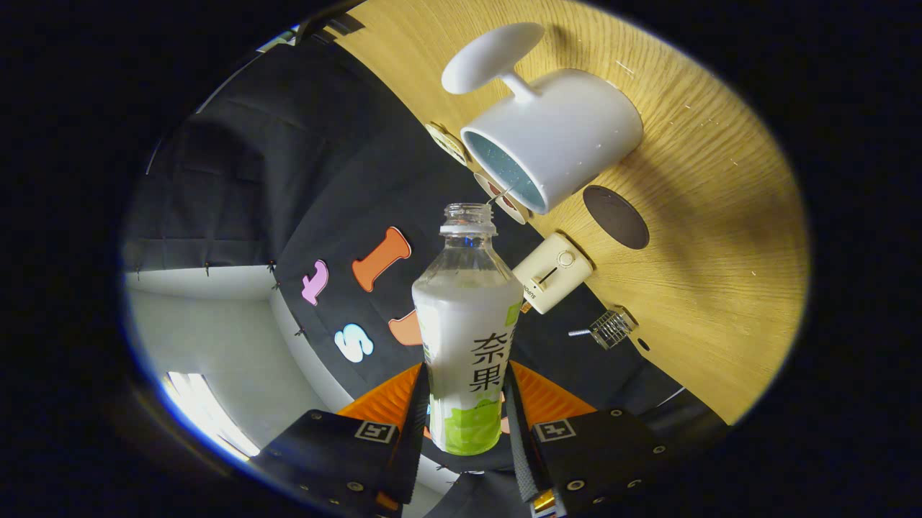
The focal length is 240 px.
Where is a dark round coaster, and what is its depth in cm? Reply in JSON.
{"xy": [613, 213], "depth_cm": 19.2}
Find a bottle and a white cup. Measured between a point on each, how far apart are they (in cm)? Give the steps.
Bottle: at (469, 286), depth ~ 9.8 cm
White cup: at (558, 132), depth ~ 7.8 cm
Gap across the image ~ 8.3 cm
Depth gap = 9.8 - 7.8 = 2.0 cm
Distance = sqrt(gap across the image**2 + depth gap**2) = sqrt(8.3**2 + 2.0**2) = 8.5 cm
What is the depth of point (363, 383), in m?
1.001
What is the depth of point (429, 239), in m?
0.826
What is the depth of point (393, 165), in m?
0.895
